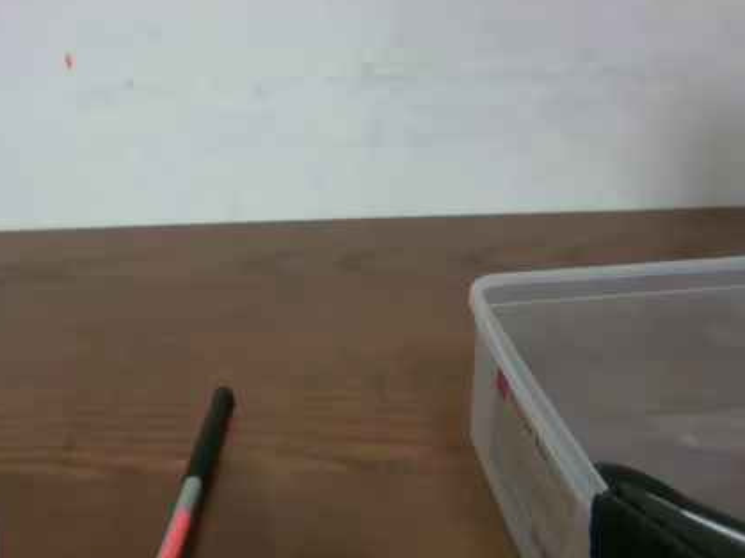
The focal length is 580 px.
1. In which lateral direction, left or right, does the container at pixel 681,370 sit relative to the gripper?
Right.
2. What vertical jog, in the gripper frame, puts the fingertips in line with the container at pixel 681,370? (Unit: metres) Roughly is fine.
0.12 metres down.
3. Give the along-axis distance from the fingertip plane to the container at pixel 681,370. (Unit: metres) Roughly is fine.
0.24 metres.
